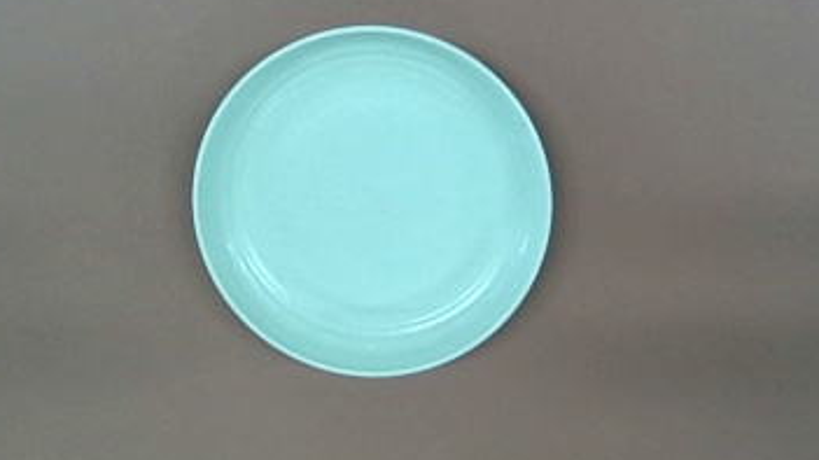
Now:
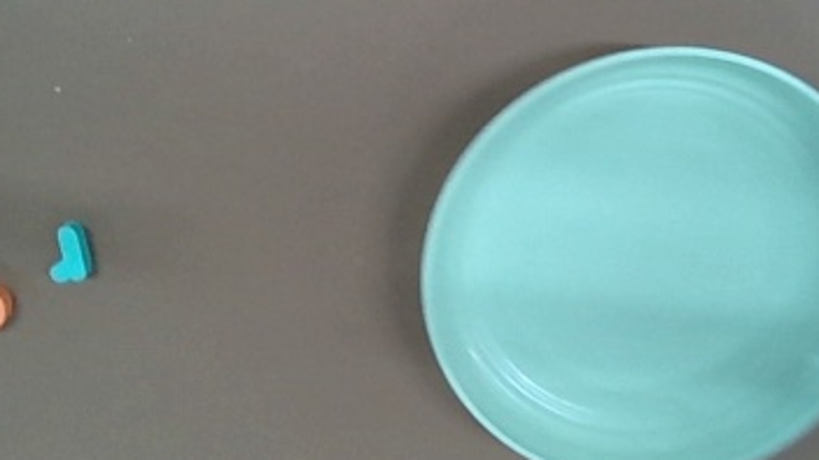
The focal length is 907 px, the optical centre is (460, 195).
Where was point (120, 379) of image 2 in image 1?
out of view
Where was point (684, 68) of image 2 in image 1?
[361, 45]
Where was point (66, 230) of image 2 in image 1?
out of view
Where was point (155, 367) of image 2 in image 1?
[20, 330]
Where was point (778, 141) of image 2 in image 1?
[447, 91]
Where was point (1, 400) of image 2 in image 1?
out of view
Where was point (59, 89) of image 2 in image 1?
out of view
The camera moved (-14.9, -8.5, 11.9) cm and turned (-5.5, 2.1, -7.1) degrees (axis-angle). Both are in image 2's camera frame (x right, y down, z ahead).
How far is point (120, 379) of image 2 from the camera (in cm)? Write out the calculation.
Match in image 1: out of view, so can't triangulate
Depth: about 42.1 cm
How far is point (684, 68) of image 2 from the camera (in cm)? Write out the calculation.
Match in image 1: (361, 45)
Lens distortion: small
Corrected for the turn = (361, 45) rotated by (5.5, -2.1, 7.1) degrees = (350, -60)
Disparity in x = 350 - 684 = -334 px
Pixels from centre = 350 - 460 = -110 px
Depth = (focal length * move right - pixels from centre * move ahead) / disparity = (907 * (-14.9) - (-110) * 11.9) / (-334) = (-13514.3 - (-1309)) / (-334) = -12205.3 / (-334) = 36.5 cm
